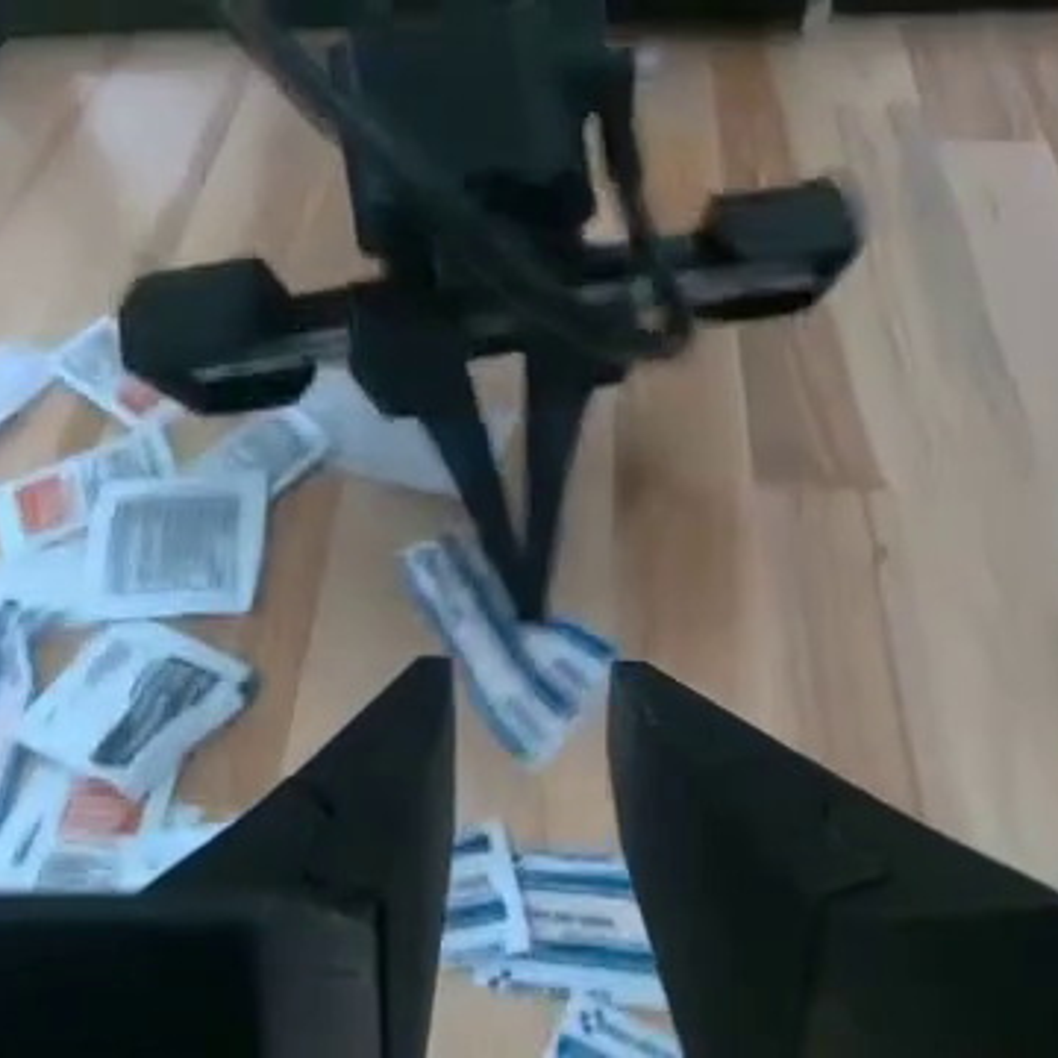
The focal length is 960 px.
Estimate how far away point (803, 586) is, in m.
0.278
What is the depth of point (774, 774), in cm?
7.6
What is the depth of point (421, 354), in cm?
25.3
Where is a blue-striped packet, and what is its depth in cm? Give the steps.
Position in the image: (483, 927)
Endpoints: (484, 824), (484, 959)
Size in the image = 959 - 824 = 135 px
Real size ≈ 3.2 cm
Depth = focal length · real size / size in the image = 960 · 3.2 / 135 = 22.8 cm
